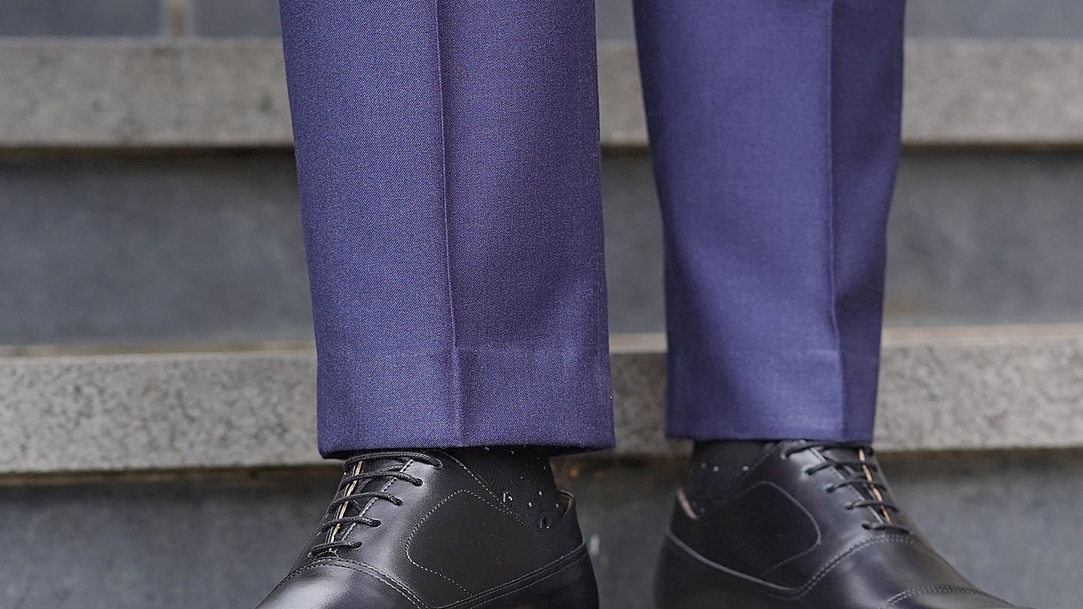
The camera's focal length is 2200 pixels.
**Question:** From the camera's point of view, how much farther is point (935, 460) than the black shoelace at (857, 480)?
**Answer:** 0.20 meters

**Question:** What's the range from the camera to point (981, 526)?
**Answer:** 1.44 meters

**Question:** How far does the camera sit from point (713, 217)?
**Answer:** 1.24 meters

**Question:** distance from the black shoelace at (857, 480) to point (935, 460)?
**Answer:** 0.22 meters

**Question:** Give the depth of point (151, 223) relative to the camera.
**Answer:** 1.51 meters

